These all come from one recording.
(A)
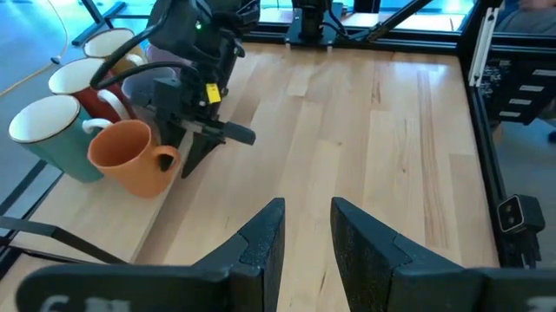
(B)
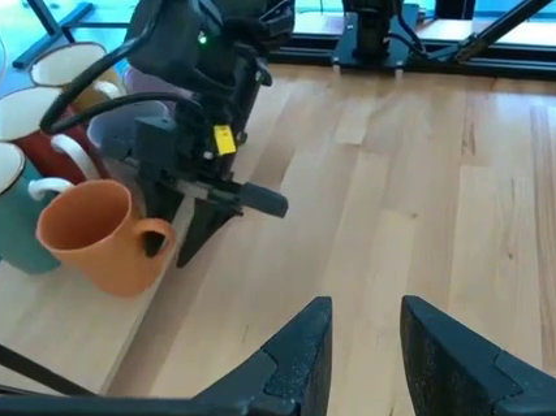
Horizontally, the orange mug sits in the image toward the left.
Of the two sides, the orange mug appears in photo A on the left.
